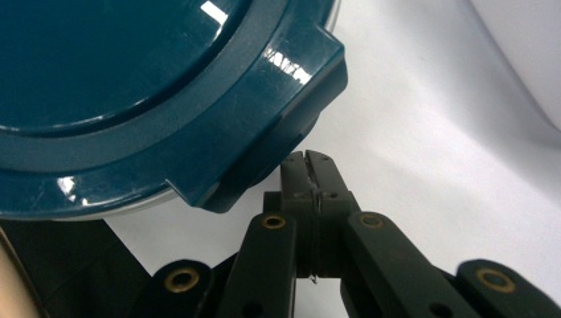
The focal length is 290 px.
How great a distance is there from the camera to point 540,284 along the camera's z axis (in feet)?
0.397

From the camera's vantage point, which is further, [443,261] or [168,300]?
[443,261]

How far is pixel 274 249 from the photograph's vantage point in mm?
63

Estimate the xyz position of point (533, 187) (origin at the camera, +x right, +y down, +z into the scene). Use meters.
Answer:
(0.112, 0.013, 0.126)

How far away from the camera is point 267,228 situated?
70 mm

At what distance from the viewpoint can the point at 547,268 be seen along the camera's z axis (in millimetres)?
121

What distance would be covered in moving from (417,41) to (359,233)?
4.41 inches

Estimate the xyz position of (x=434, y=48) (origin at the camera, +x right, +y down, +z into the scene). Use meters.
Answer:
(0.074, -0.053, 0.136)

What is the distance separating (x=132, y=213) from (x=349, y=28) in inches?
5.46

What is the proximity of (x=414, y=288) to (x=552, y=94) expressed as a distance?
11.6 centimetres

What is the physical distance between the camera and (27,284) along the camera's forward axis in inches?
5.39

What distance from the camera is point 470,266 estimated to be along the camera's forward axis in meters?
0.059

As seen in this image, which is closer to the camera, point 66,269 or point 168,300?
point 168,300

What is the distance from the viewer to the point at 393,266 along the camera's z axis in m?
0.056

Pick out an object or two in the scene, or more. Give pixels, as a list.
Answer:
- lid (134, 86)

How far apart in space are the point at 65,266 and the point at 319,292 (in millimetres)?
122

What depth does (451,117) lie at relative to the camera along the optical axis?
0.132 metres
